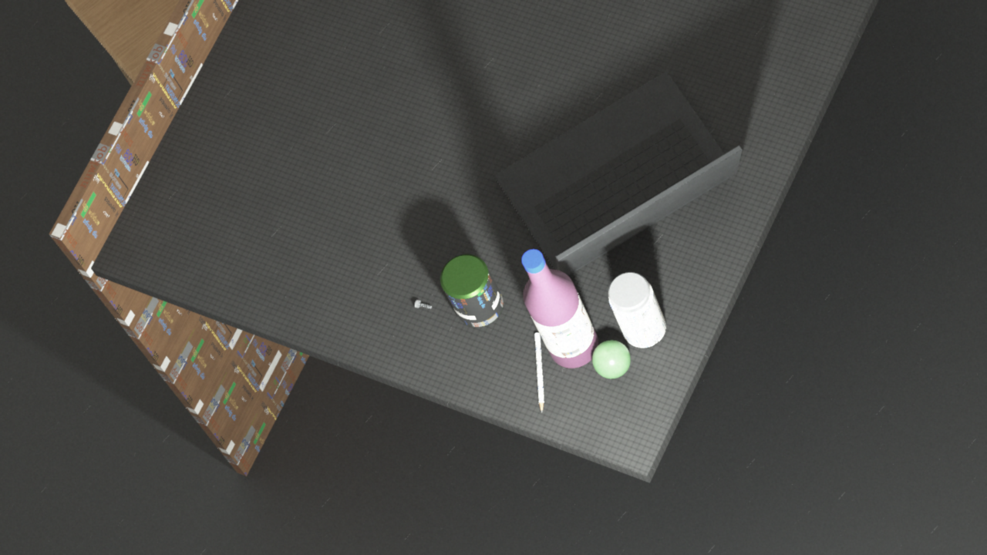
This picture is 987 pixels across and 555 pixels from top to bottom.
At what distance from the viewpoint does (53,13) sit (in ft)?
20.260

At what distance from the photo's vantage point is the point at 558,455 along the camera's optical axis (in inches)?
217.43

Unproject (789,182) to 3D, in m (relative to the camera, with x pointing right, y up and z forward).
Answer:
(0.449, 0.145, 4.687)

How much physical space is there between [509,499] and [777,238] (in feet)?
2.242

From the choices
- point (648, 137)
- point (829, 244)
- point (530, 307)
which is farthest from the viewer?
point (829, 244)

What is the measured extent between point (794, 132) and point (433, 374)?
0.662m

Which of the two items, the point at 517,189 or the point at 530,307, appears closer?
the point at 530,307

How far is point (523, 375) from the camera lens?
4.630 meters

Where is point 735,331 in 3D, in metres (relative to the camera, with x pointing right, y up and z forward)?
(0.435, -0.098, 5.550)

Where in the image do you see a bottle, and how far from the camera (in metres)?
[558,313], 4.451 metres

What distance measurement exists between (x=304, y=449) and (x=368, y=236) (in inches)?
37.02

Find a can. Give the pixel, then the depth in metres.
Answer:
(471, 290), 4.585 metres

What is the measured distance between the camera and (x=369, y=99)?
489.5cm

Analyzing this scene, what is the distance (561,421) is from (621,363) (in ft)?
0.417

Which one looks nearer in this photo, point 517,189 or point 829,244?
point 517,189

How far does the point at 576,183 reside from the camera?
15.537 feet

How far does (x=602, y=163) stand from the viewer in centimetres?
474.1

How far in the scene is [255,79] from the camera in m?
4.959

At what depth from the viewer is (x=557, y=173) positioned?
4751 mm
